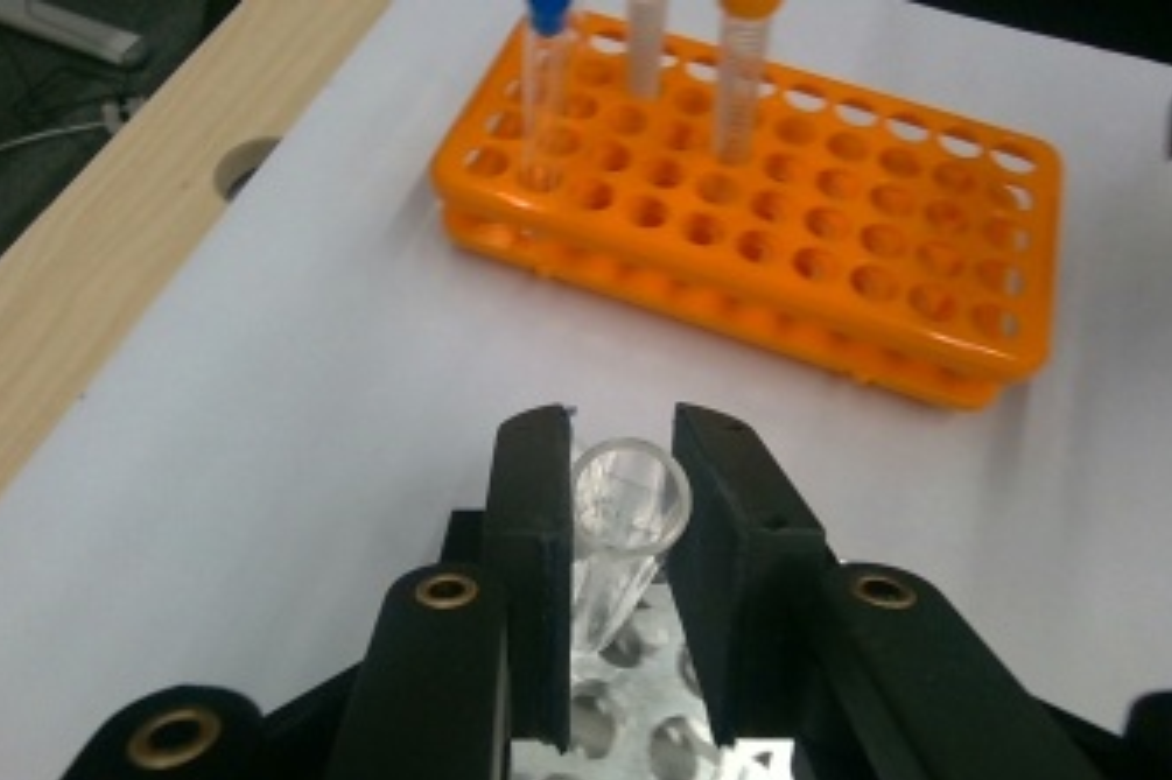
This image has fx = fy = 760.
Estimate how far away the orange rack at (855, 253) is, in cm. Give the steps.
True size ~ 24.0 cm
Opposite edges: (459, 116), (1049, 290)
Size in the image = sqrt((1049 - 459)**2 + (290 - 116)**2) = 615 px
Depth = focal length * true size / size in the image = 760 * 24.0 / 615 = 29.7 cm
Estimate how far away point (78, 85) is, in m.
1.329
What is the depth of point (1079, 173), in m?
0.376
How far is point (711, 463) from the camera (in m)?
0.091
